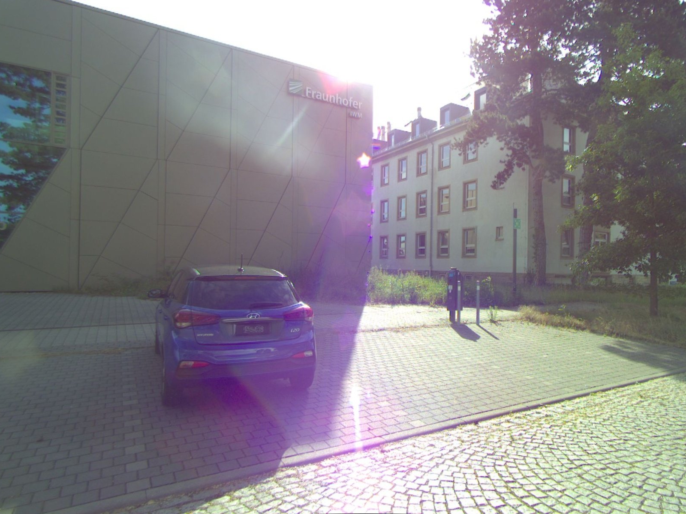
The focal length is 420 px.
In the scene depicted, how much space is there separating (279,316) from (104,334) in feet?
16.0

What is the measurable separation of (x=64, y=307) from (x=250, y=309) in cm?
876

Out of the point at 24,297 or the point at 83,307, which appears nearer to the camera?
the point at 83,307

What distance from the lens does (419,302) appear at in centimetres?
1417

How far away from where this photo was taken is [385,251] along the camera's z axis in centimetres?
4119

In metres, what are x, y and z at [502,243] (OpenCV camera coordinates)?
(10.93, -0.91, 28.30)

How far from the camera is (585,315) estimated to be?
11.0m

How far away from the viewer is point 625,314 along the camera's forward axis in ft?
37.8

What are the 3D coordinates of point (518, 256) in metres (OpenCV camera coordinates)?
(11.58, -0.05, 27.11)

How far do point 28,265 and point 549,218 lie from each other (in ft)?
91.8

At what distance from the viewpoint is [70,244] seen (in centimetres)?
1553

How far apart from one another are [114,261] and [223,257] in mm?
3884

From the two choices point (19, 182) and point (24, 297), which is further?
point (19, 182)

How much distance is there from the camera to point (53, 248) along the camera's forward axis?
15295mm

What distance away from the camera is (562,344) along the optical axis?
26.4 feet

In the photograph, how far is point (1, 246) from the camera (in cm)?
1468

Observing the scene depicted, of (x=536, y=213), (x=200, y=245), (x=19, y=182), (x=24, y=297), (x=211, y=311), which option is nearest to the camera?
(x=211, y=311)

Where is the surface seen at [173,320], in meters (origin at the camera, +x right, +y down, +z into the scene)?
(-1.78, 0.64, 4.57)

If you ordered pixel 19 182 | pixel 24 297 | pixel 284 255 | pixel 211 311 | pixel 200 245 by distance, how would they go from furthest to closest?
pixel 19 182
pixel 284 255
pixel 200 245
pixel 24 297
pixel 211 311

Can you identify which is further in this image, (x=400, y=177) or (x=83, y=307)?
(x=400, y=177)

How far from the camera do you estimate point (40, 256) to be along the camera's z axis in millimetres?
15150

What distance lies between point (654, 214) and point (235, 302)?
1101 cm

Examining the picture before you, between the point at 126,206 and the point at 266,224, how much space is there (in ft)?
17.5
